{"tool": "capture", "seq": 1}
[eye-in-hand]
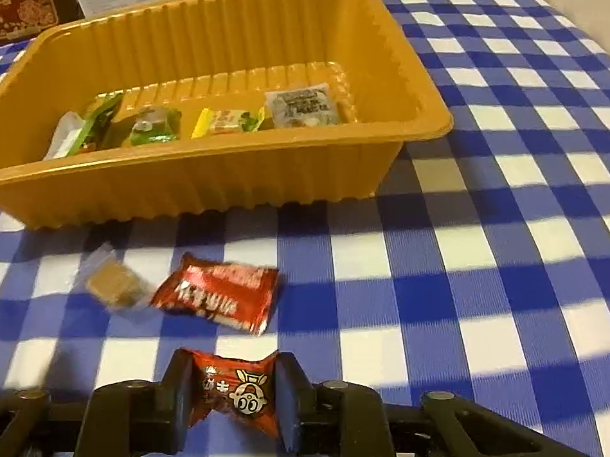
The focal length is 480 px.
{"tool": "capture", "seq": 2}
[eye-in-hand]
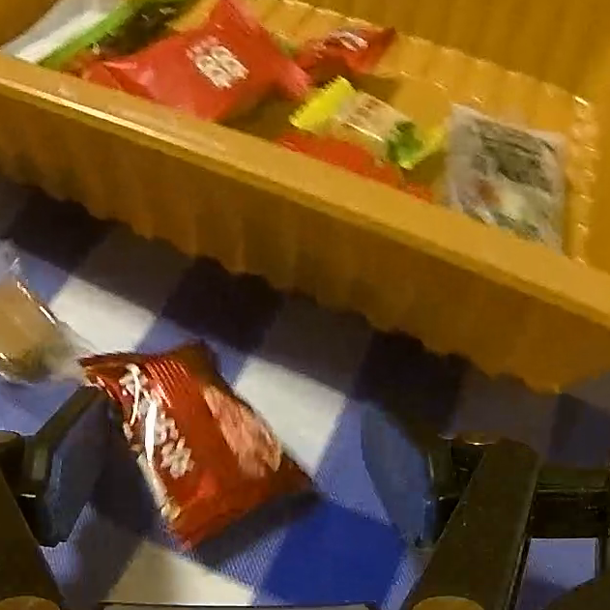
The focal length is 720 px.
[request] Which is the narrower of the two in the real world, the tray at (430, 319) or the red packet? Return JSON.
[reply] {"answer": "red packet"}
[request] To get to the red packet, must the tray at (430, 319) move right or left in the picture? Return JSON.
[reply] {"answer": "left"}
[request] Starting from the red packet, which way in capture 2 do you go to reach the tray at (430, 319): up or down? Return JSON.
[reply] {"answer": "up"}
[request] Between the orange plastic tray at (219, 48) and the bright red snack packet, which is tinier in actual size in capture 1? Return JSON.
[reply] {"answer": "bright red snack packet"}
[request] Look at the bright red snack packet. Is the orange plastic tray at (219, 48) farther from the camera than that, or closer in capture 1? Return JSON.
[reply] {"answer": "farther"}
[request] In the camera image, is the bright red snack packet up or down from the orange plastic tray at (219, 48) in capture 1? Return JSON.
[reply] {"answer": "down"}
